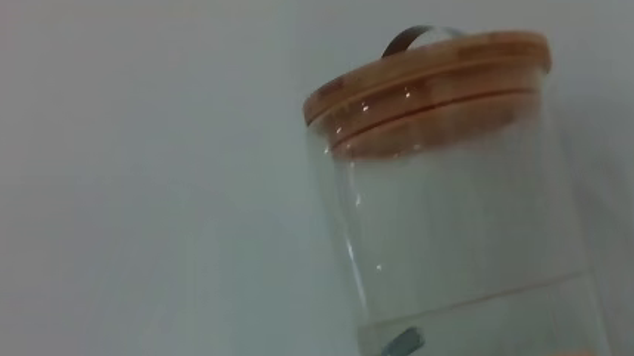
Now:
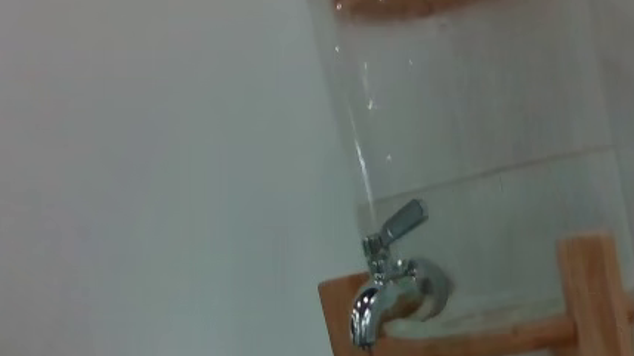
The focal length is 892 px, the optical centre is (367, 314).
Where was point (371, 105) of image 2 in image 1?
[367, 237]
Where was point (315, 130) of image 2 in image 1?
[314, 249]
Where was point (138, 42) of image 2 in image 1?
[145, 168]
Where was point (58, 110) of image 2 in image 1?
[68, 230]
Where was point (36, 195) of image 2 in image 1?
[44, 310]
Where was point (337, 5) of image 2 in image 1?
[335, 149]
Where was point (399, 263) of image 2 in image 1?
out of view
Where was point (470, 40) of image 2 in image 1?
[457, 181]
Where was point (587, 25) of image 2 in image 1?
[562, 164]
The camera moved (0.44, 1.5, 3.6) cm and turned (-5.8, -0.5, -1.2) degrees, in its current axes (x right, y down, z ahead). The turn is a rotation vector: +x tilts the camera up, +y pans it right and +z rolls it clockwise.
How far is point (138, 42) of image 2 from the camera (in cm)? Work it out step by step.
Same point in image 1: (145, 168)
Lens distortion: small
With the camera's turn undone = (145, 168) rotated by (5.8, 0.5, 1.2) degrees = (153, 69)
Parallax in y = 69 - 42 = 27 px
Pixels from centre = 69 - 314 = -245 px
Depth = (focal length · move down - pixels from centre · move ahead) / parallax = (892 · 1.5 - (-245) · 3.6) / 27 = (1338 - (-882)) / 27 = 2220 / 27 = 82.2 cm
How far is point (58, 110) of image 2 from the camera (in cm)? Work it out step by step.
Same point in image 1: (68, 230)
Lens distortion: small
With the camera's turn undone = (68, 230) rotated by (5.8, 0.5, 1.2) degrees = (75, 132)
Parallax in y = 132 - 110 = 22 px
Pixels from centre = 132 - 314 = -182 px
Depth = (focal length · move down - pixels from centre · move ahead) / parallax = (892 · 1.5 - (-182) · 3.6) / 22 = (1338 - (-655.2)) / 22 = 1993.2 / 22 = 90.6 cm
